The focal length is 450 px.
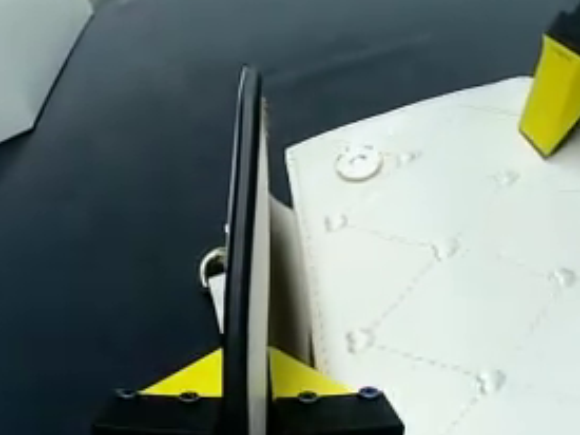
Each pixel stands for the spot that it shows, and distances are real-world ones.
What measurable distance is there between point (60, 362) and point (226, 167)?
0.16 m

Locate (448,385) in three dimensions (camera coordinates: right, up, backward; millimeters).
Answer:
(49, -51, -124)

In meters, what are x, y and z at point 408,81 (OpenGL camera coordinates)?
(0.089, 0.099, -0.312)

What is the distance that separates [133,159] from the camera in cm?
31.6

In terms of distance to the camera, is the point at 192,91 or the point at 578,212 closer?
the point at 578,212

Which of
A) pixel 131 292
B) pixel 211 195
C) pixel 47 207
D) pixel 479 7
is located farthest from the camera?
pixel 479 7

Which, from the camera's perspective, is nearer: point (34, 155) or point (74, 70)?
point (34, 155)

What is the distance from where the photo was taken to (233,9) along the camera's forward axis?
49.2cm

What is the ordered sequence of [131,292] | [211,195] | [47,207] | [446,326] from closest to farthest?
[446,326] < [131,292] < [211,195] < [47,207]

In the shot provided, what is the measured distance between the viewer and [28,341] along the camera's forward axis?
21.7 centimetres

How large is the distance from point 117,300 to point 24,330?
0.07 meters

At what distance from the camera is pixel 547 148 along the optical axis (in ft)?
0.51

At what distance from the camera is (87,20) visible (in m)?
0.62

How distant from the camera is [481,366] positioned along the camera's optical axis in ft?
0.41

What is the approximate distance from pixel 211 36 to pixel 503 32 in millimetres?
294

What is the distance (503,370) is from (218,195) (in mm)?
193

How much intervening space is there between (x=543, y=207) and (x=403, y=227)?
5.5cm

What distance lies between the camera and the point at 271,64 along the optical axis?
0.37m

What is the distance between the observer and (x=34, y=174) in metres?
0.34

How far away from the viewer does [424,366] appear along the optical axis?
0.13m

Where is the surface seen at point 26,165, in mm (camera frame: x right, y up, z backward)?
(-236, 45, -350)

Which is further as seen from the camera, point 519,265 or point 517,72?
point 517,72

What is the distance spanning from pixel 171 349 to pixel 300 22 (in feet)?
1.14
